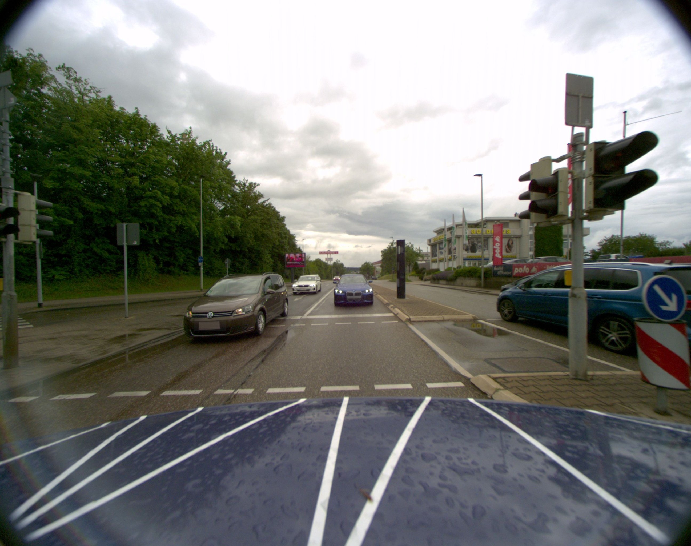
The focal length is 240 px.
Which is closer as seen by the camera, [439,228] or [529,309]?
[529,309]

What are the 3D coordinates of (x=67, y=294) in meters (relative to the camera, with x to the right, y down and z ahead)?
(-18.72, 1.29, 16.23)

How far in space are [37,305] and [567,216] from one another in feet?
70.9

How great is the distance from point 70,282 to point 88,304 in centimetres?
682

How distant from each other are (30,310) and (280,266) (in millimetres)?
40483

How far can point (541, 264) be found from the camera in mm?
16053

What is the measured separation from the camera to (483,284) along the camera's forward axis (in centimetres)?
2184

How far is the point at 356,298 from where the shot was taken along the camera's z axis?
1152 centimetres

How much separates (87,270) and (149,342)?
62.7ft

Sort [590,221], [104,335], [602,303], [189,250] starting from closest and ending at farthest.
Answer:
1. [590,221]
2. [602,303]
3. [104,335]
4. [189,250]

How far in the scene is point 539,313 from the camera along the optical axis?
5.88 metres

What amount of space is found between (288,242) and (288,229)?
989cm

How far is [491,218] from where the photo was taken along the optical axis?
4901 centimetres

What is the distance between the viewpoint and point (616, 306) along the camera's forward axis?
430cm

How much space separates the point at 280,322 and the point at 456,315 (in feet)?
19.9

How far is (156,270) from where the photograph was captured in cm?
2407

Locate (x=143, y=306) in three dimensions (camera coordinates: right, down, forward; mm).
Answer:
(-11182, 1710, 13370)

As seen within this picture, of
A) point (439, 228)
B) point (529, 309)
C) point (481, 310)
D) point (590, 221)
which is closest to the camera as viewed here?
point (590, 221)

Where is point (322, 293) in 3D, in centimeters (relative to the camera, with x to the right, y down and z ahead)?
(-192, 145, 1937)

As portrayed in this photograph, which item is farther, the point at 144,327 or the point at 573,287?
the point at 144,327

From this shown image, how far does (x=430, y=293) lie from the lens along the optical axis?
18479 millimetres

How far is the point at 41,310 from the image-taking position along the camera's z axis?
11369mm

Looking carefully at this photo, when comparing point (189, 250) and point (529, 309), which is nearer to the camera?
point (529, 309)
